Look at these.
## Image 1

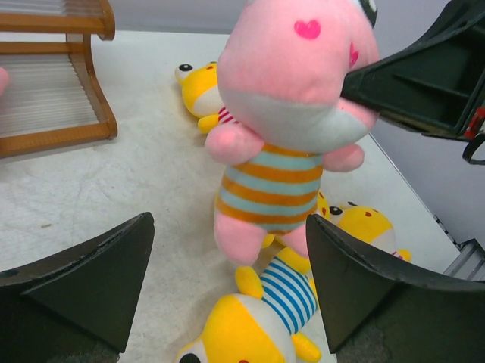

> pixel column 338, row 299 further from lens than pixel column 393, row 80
no
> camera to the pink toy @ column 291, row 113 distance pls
17.8 centimetres
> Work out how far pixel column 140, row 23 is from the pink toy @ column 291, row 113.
58.0 centimetres
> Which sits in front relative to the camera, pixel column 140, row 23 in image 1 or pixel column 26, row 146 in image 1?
pixel column 26, row 146 in image 1
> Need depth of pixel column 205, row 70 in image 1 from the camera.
48.5 centimetres
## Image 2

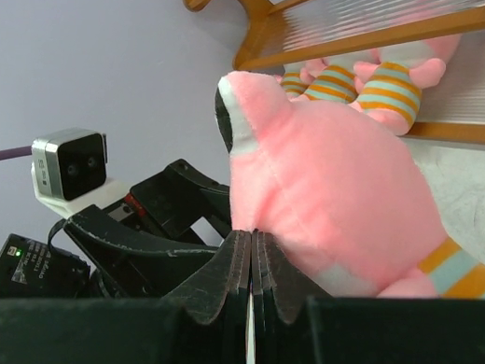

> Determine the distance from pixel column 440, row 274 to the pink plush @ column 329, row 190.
5.6 centimetres
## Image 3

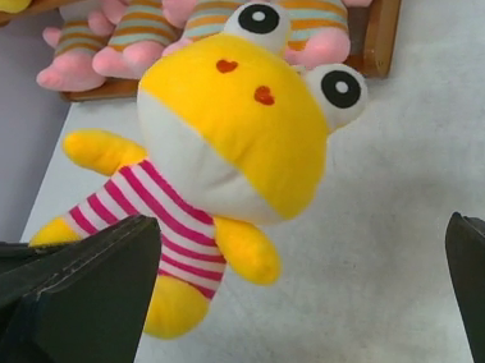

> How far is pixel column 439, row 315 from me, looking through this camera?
37.0 centimetres
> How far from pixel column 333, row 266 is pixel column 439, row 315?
10.0 centimetres
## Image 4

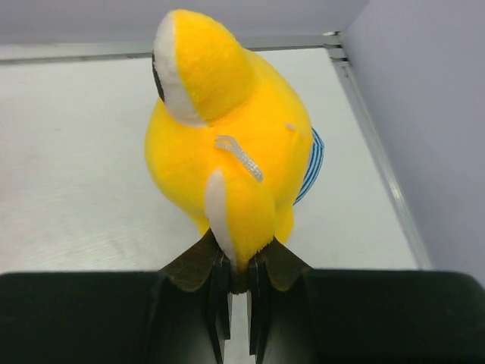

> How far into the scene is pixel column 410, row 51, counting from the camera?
46.5 centimetres
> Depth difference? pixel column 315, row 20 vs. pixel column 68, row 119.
14.0 centimetres
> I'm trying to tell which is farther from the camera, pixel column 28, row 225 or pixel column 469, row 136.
pixel column 469, row 136
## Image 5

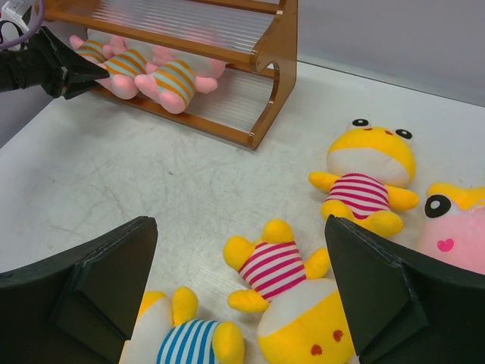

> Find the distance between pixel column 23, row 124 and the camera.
66.9 centimetres
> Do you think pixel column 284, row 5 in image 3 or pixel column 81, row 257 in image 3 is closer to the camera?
pixel column 81, row 257 in image 3
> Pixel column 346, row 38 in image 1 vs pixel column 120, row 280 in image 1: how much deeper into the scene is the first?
6.6 centimetres
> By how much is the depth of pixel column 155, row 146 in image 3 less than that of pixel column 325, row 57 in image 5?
36.4 centimetres
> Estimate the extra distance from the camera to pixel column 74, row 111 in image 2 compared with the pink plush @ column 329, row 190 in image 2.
49.1 centimetres
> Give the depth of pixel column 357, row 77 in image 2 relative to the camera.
53.3 centimetres
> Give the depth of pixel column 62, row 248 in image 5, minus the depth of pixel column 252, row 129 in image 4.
37.8 centimetres
